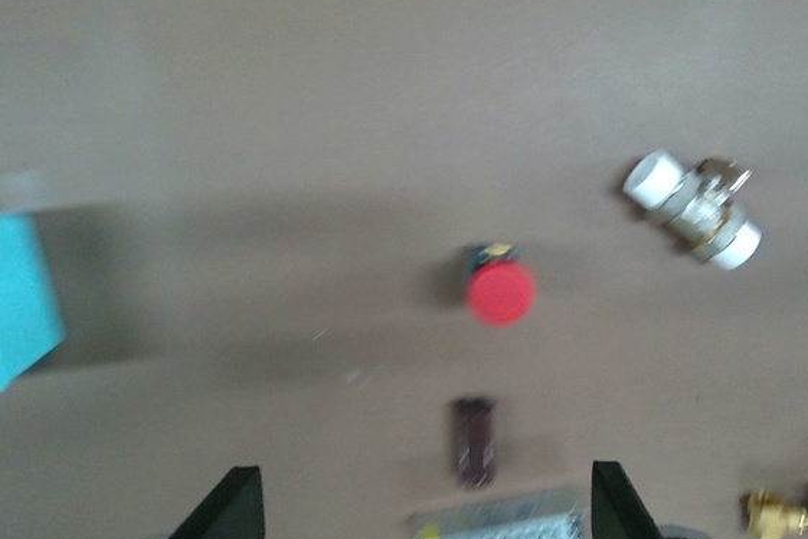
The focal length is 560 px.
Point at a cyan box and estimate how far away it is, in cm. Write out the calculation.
Pixel: (22, 294)
Edge pixels: (33, 222), (33, 365)
Size in the image = 365 - 222 = 143 px
Actual size ≈ 9.5 cm
Depth = focal length * actual size / size in the image = 560 * 9.5 / 143 = 37.2 cm
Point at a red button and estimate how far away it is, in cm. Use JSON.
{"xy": [500, 291], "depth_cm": 32.9}
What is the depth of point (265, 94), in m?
0.365
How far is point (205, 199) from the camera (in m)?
0.376
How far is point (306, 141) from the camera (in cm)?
37.4
